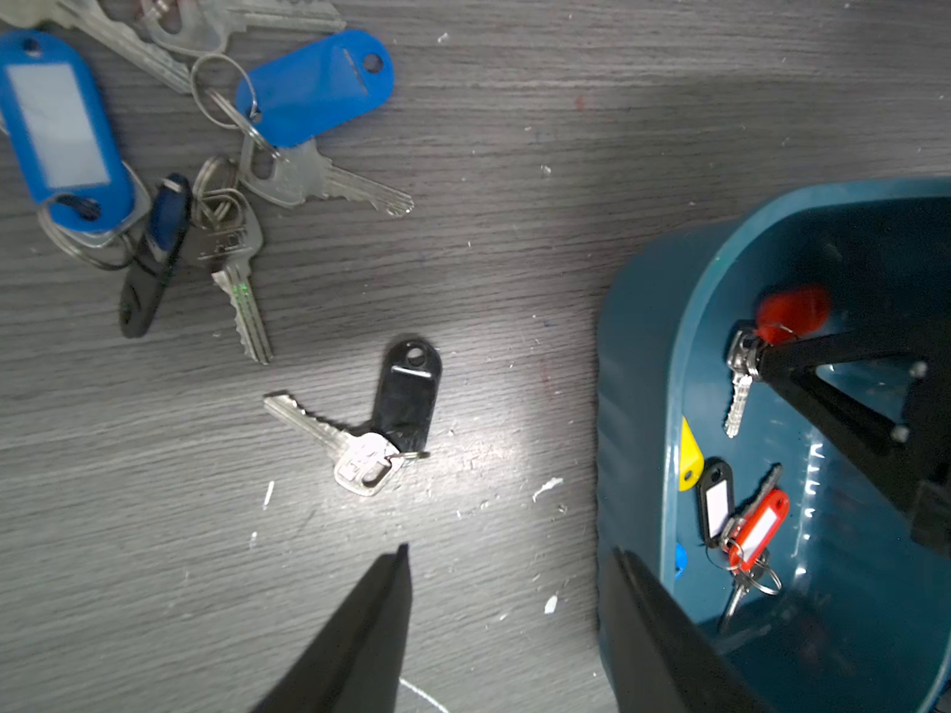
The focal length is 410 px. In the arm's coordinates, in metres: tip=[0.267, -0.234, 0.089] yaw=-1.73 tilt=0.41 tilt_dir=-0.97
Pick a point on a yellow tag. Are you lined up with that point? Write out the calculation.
Yellow tag: pixel (692, 459)
Going straight down, the gripper lands at: (441, 446)
Error right in the picture ≈ 0.122 m
Error up in the picture ≈ -0.020 m
Picture right, in the arm's axes = (cos(yaw), sin(yaw)) = (cos(-1.73), sin(-1.73)) = (-0.159, -0.987)
Picture up, in the arm's axes = (-sin(yaw), cos(yaw)) = (0.987, -0.159)
Move = error right * picture right + error up * picture up = 0.122 * (-0.159, -0.987) + (-0.020) * (0.987, -0.159) = (-0.039, -0.117) m
Target = tip + move = (0.267, -0.234) + (-0.039, -0.117) = (0.228, -0.351) m
Distance to move = sqrt((-0.039)^2 + (-0.117)^2) = 0.123 m
Lined up (within 0.02 m)? 0.123 >= 0.02, so no
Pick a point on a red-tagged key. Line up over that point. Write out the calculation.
Red-tagged key: pixel (768, 517)
Going straight down, the gripper lands at: (441, 446)
Error right in the picture ≈ 0.174 m
Error up in the picture ≈ -0.058 m
Picture right, in the arm's axes = (cos(yaw), sin(yaw)) = (cos(-1.73), sin(-1.73)) = (-0.159, -0.987)
Picture up, in the arm's axes = (-sin(yaw), cos(yaw)) = (0.987, -0.159)
Move = error right * picture right + error up * picture up = 0.174 * (-0.159, -0.987) + (-0.058) * (0.987, -0.159) = (-0.085, -0.163) m
Target = tip + move = (0.267, -0.234) + (-0.085, -0.163) = (0.182, -0.397) m
Distance to move = sqrt((-0.085)^2 + (-0.163)^2) = 0.184 m
Lined up before the move (within 0.02 m)? 0.184 >= 0.02, so no
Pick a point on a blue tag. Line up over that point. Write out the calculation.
Blue tag: pixel (329, 81)
Going straight down, the gripper lands at: (441, 446)
Error right in the picture ≈ -0.032 m
Error up in the picture ≈ 0.120 m
Picture right, in the arm's axes = (cos(yaw), sin(yaw)) = (cos(-1.73), sin(-1.73)) = (-0.159, -0.987)
Picture up, in the arm's axes = (-sin(yaw), cos(yaw)) = (0.987, -0.159)
Move = error right * picture right + error up * picture up = -0.032 * (-0.159, -0.987) + 0.120 * (0.987, -0.159) = (0.124, 0.013) m
Target = tip + move = (0.267, -0.234) + (0.124, 0.013) = (0.391, -0.221) m
Distance to move = sqrt(0.124^2 + 0.013^2) = 0.125 m
Lined up before the move (within 0.02 m)? 0.125 >= 0.02, so no
